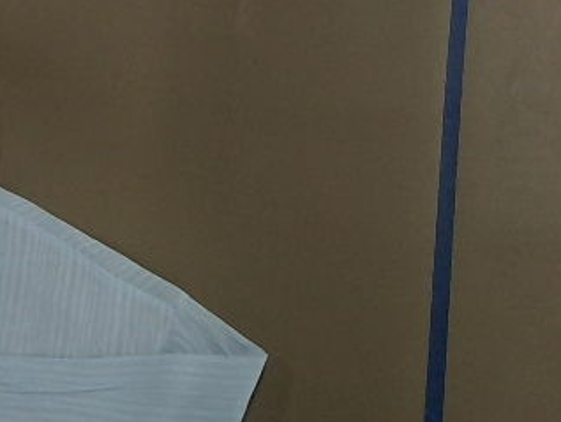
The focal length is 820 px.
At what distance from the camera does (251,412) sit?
452 mm

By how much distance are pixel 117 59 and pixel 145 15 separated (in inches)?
1.36

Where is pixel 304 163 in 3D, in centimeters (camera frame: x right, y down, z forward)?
(1.4, -2.8, 48.6)

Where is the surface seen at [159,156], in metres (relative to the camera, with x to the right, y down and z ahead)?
(-0.074, -0.033, 0.503)

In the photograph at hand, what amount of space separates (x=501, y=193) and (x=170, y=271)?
0.648 feet

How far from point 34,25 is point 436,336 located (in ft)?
1.071

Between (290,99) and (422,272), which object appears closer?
(422,272)

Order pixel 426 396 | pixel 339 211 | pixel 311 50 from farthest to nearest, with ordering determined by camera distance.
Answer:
pixel 311 50 → pixel 339 211 → pixel 426 396

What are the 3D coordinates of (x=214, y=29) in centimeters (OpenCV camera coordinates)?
(-4.2, -11.5, 52.0)

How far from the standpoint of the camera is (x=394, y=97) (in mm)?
488

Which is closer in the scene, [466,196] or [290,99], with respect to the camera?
[466,196]

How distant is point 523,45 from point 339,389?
23.1 cm

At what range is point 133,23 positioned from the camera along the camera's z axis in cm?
53.1

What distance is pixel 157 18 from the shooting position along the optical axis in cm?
53.0

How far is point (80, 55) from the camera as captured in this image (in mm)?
531

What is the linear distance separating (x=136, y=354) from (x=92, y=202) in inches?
3.85

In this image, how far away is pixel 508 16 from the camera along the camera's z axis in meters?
0.489

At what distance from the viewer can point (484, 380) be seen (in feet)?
1.427

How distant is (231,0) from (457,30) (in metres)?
0.145

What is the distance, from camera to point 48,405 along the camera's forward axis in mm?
472

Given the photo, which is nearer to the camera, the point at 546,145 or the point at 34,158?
the point at 546,145

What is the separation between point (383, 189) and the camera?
18.64 inches

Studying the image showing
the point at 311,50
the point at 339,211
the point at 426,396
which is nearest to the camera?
the point at 426,396
